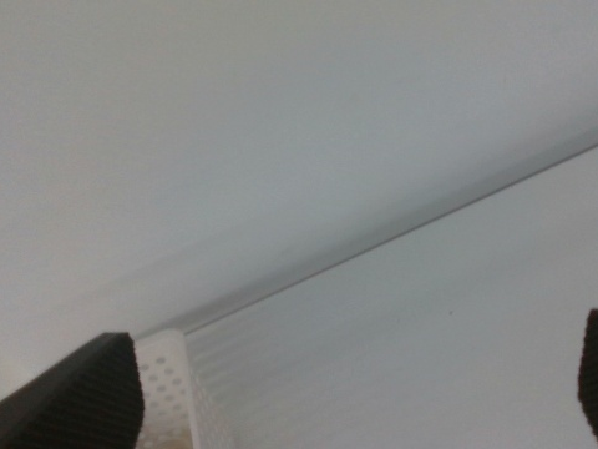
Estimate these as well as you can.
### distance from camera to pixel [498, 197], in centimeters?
68.9

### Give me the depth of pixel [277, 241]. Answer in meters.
0.710

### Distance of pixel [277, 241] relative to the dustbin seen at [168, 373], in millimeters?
222

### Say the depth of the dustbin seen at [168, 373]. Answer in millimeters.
550

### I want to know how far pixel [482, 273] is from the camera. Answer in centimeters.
62.1

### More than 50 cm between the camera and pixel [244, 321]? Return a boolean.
true

